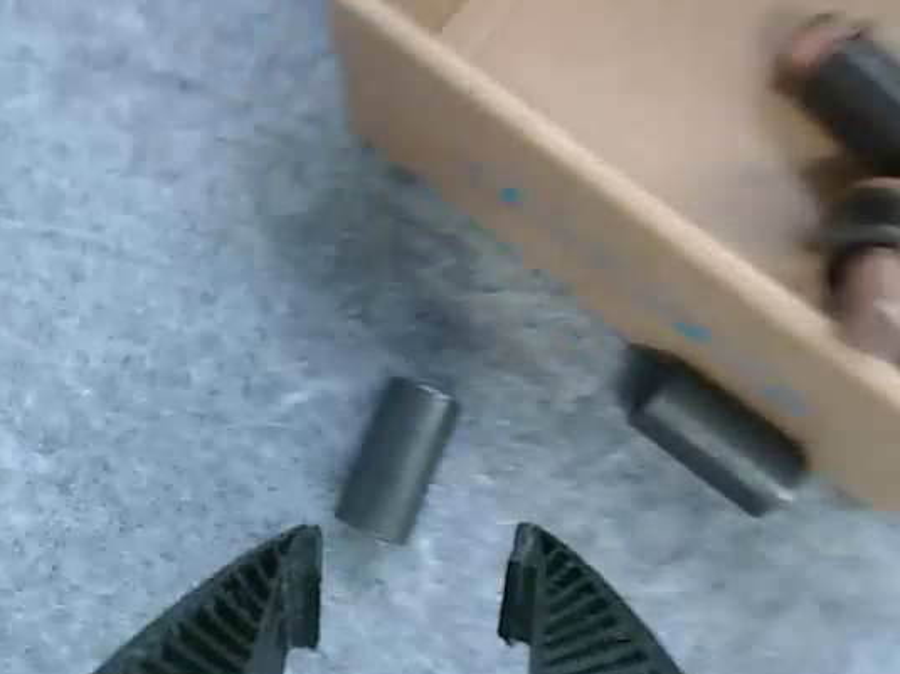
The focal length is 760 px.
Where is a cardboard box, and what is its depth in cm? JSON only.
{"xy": [618, 138], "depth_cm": 18.3}
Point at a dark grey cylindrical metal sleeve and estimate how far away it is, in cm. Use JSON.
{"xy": [412, 424], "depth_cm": 16.3}
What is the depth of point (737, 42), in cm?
18.6
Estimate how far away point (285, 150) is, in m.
0.19
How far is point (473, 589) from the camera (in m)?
0.17
